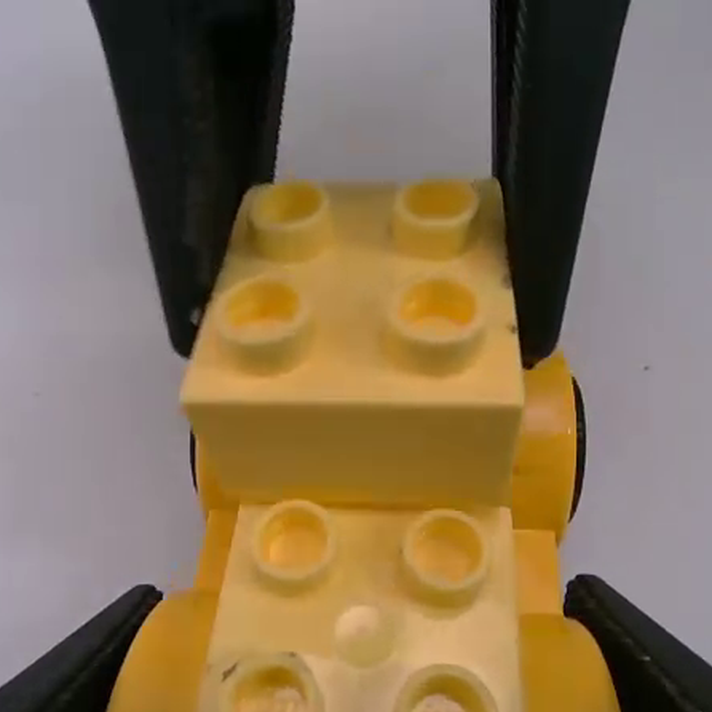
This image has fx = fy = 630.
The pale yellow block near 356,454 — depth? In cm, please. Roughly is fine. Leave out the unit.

7

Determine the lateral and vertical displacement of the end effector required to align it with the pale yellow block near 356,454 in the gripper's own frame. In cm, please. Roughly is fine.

left by 0, up by 4

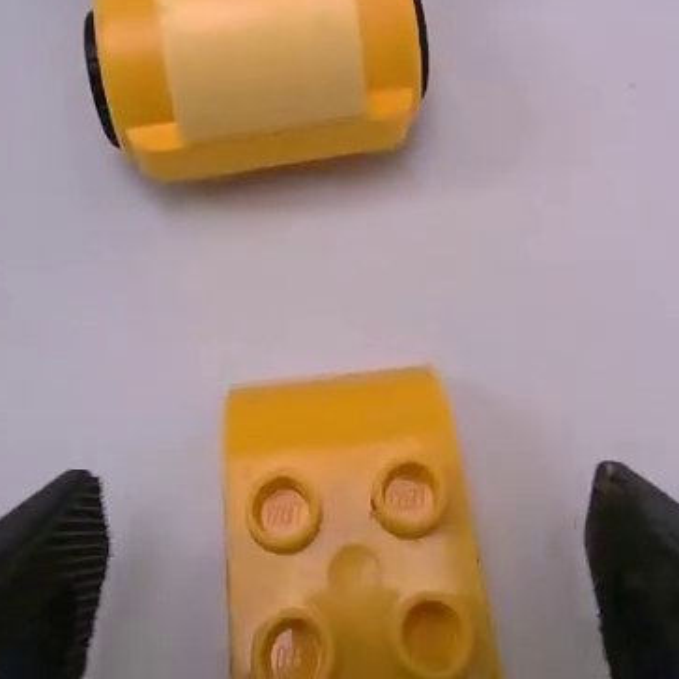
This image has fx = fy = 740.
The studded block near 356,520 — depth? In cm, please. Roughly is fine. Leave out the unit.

9

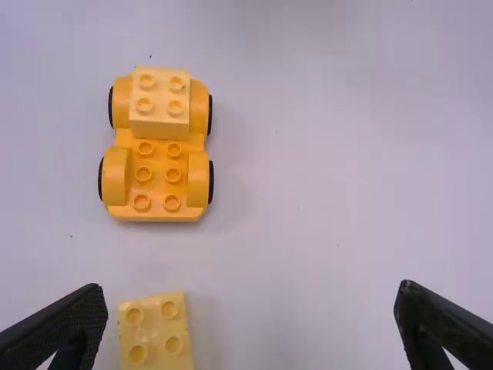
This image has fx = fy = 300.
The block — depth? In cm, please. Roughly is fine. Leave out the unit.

14

